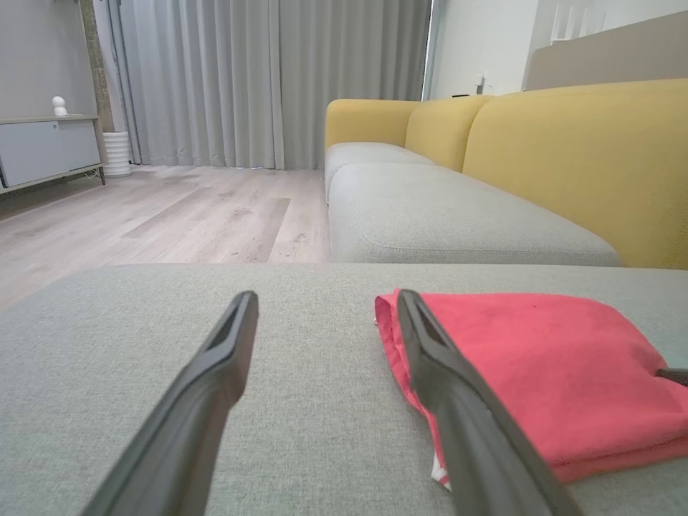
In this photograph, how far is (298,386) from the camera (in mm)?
242

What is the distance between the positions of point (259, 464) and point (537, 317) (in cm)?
22.6

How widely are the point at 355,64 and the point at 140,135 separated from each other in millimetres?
2228

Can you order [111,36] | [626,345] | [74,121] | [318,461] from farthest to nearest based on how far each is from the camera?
[111,36] > [74,121] > [626,345] > [318,461]

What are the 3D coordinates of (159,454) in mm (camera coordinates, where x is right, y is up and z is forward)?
(-32, -34, 56)

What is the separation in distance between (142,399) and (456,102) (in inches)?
77.75

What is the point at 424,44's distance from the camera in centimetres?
332.7

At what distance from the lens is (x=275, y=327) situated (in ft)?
1.013

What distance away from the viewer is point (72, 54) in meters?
2.603

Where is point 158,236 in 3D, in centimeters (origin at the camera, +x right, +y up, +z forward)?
(-87.4, 10.4, 159.8)

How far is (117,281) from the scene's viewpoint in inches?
15.69

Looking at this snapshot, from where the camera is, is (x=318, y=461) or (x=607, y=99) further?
(x=607, y=99)

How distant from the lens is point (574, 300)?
293 millimetres

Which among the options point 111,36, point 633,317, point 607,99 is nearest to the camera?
point 633,317

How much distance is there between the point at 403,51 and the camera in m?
3.340

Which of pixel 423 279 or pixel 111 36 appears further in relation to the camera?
pixel 111 36

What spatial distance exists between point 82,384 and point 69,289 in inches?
7.81

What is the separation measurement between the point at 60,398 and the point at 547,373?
1.057ft

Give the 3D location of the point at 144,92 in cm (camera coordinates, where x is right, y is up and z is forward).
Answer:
(-192.7, 160.1, 329.3)

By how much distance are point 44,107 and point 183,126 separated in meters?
1.242

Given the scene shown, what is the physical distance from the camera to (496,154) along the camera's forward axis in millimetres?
1378

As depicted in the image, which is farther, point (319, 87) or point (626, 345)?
point (319, 87)

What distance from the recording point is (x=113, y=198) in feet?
7.233
